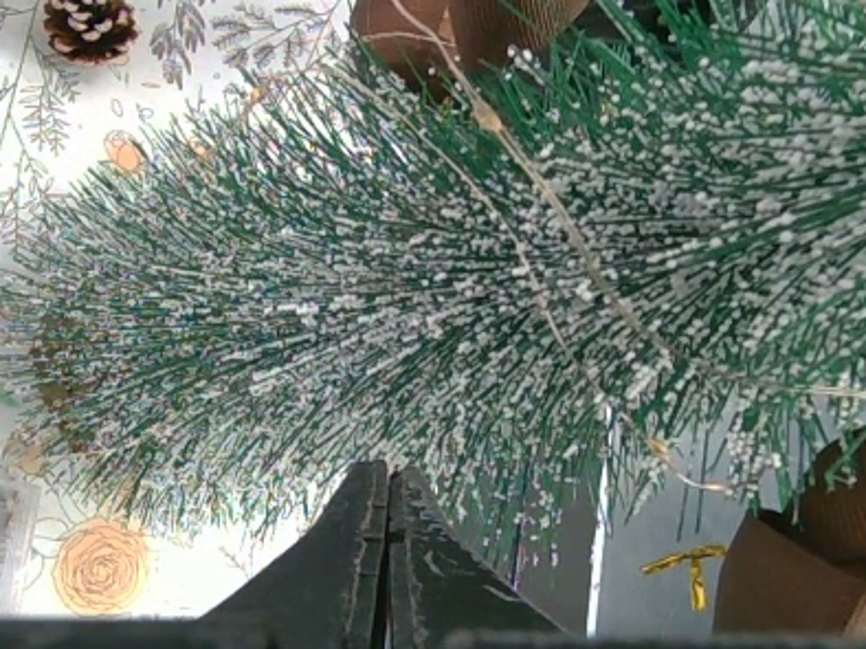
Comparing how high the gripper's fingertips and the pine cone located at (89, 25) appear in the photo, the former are lower.
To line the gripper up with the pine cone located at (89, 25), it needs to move 13 centimetres left.
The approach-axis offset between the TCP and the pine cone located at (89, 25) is 26 centimetres.
